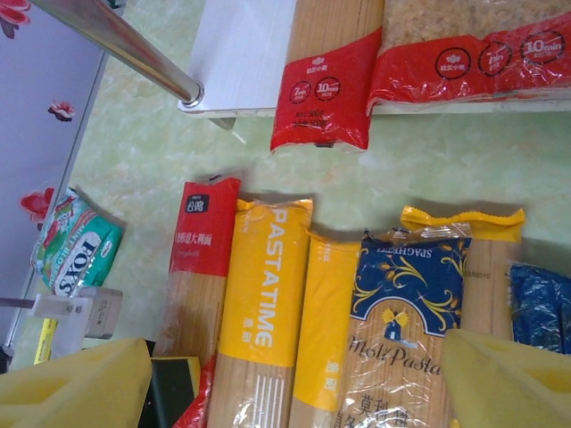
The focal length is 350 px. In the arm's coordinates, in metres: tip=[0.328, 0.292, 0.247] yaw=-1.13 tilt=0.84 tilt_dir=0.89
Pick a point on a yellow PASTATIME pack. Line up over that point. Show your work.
Yellow PASTATIME pack: at (266, 276)
Going straight down, the gripper lands at: (405, 331)
Gap right in the picture ≈ -0.126 m
Gap up in the picture ≈ 0.051 m
Picture right, in the arm's axes = (cos(yaw), sin(yaw)) = (cos(-1.13), sin(-1.13)) = (0.427, -0.904)
Picture up, in the arm's axes = (-sin(yaw), cos(yaw)) = (0.904, 0.427)
Move = gap right × picture right + gap up × picture up = -0.126 × (0.427, -0.904) + 0.051 × (0.904, 0.427) = (-0.008, 0.136) m
New position = tip + move = (0.328, 0.292) + (-0.008, 0.136) = (0.320, 0.428) m
Length of the move = √((-0.008)² + 0.136²) = 0.136 m
Already lined up (within 0.02 m)? 0.136 ≥ 0.02, so no
